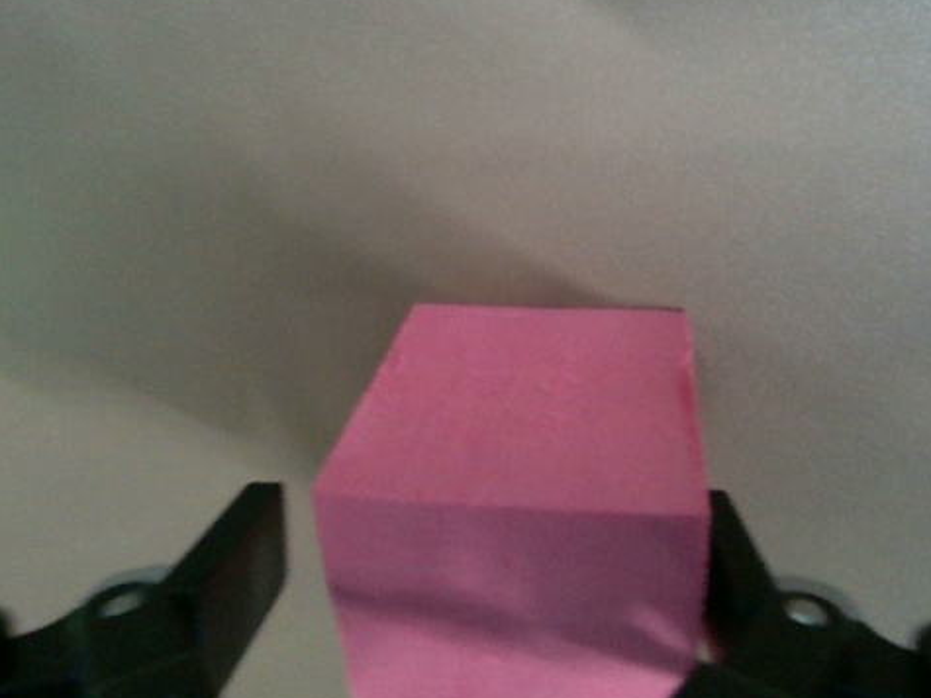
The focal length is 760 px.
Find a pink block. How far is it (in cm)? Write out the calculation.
Position in the image: (510, 498)
Edges: (314, 507), (706, 507)
Span in the image = 706 − 314 = 392 px
Actual span ≈ 5.6 cm
Distance = focal length × actual span / span in the image = 760 × 5.6 / 392 = 10.9 cm
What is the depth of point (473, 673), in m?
0.120
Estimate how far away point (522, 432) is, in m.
0.121
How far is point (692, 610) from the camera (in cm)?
11.2
